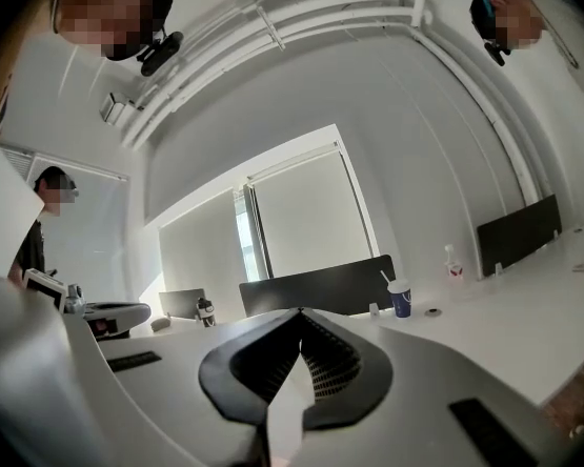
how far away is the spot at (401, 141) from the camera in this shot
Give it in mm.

Approx. 684 millimetres.

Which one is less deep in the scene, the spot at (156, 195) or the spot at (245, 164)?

The spot at (245, 164).

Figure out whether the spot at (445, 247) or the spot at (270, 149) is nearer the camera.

The spot at (445, 247).

